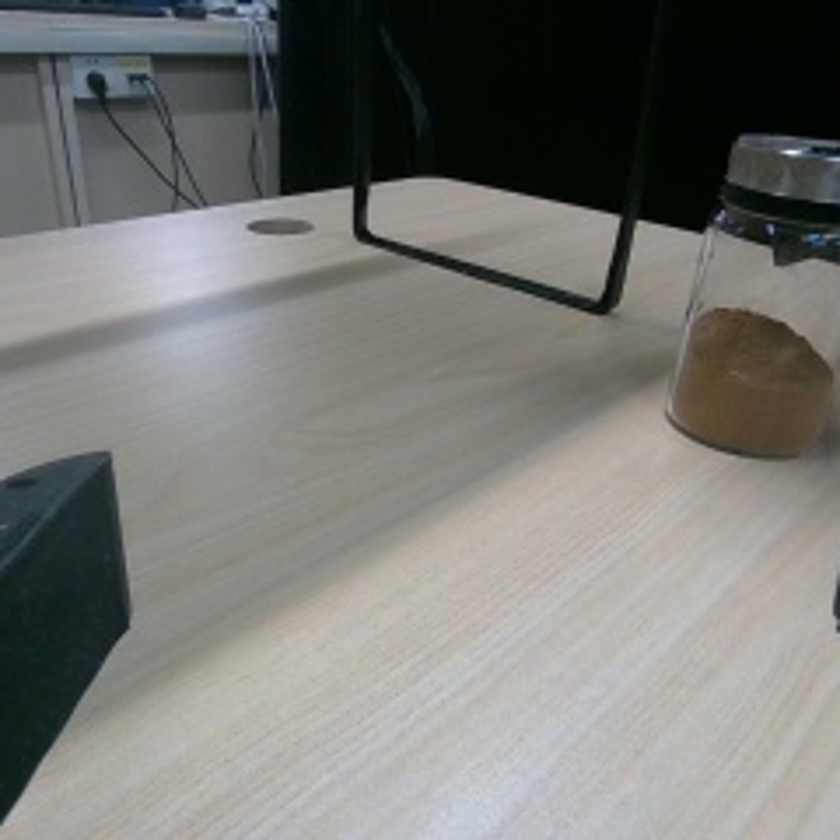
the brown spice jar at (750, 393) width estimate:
5.4 centimeters
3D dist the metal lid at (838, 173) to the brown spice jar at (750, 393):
7.9 centimeters
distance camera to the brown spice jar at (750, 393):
27.4 centimeters
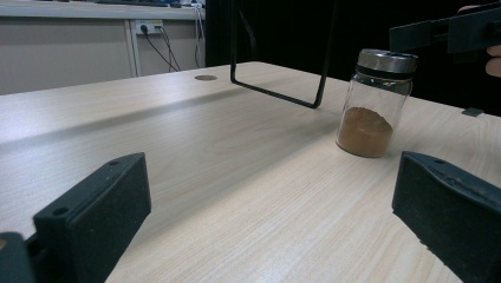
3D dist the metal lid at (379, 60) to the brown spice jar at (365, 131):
7.3 centimeters
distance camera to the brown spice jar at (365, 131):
27.3 centimeters
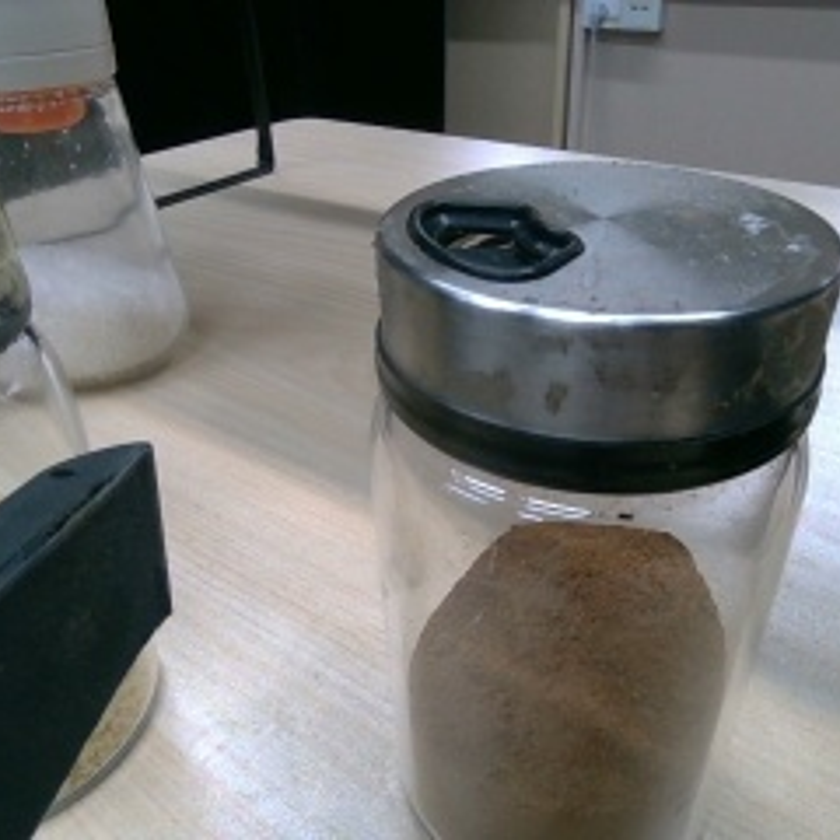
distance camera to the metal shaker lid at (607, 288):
7.7 centimeters
